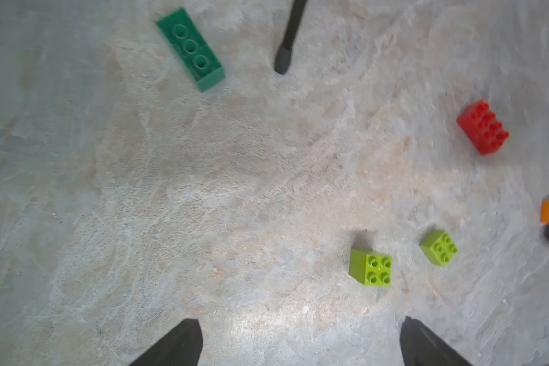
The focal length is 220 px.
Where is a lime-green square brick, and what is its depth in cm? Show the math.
Position in the image: (369, 264)
Edge pixels: (349, 265), (391, 271)
Apparent size = sqrt((391 - 349)^2 + (271 - 265)^2) = 42 px
True size ≈ 4.5 cm
Depth = focal length * true size / apparent size = 220 * 4.5 / 42 = 23.6 cm
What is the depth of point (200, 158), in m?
0.23
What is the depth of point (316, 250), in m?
0.25
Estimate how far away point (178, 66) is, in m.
0.22
